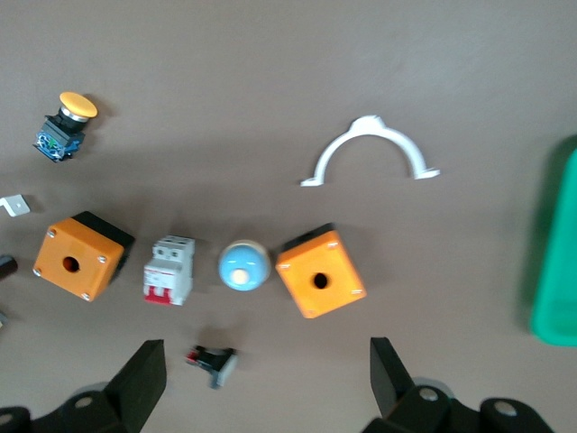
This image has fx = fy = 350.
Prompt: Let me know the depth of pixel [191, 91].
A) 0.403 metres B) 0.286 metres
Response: A)

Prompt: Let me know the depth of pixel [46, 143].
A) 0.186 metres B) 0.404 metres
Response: B)

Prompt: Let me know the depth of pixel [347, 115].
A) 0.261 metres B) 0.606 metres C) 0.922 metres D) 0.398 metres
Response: D)

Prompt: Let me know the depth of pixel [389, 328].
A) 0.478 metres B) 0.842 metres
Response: A)

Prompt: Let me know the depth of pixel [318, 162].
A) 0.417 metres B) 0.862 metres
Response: A)

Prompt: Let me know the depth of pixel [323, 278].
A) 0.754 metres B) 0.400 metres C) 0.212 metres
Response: B)

